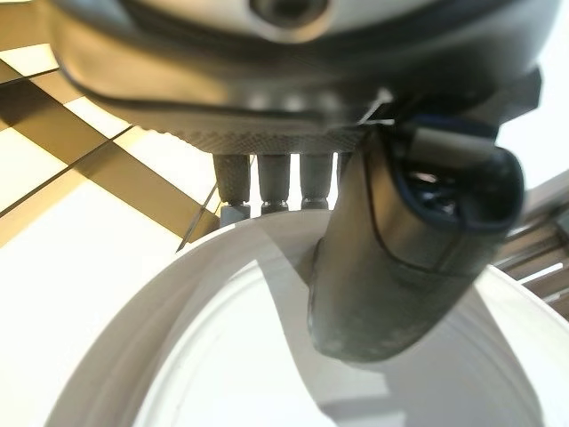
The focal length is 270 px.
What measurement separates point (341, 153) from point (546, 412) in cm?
13.3

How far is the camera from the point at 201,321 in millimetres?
100

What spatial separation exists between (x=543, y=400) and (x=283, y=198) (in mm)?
136

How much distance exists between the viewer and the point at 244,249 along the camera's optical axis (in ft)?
0.33

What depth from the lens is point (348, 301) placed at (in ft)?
0.23

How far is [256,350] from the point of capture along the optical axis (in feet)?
0.34

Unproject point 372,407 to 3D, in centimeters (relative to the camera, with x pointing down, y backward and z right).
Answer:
(6.7, -10.0, 2.8)

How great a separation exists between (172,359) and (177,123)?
0.08 m

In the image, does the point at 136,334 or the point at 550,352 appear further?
the point at 550,352

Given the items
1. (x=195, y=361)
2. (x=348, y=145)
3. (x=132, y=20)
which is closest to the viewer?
(x=132, y=20)

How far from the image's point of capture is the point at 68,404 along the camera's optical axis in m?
0.07

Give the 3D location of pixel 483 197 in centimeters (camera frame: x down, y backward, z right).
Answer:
(-0.5, -4.9, 3.3)

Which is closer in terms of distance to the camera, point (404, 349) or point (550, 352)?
point (404, 349)

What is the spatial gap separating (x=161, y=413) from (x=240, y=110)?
0.10 m

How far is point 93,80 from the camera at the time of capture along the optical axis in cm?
4.9

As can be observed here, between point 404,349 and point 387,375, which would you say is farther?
point 387,375

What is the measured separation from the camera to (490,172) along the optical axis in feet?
0.16

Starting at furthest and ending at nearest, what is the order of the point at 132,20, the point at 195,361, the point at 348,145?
1. the point at 195,361
2. the point at 348,145
3. the point at 132,20

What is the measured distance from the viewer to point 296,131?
64 millimetres

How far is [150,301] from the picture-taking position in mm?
83

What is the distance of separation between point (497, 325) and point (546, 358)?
0.02 metres

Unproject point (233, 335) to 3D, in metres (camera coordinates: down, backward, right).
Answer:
(0.042, -0.103, -0.024)
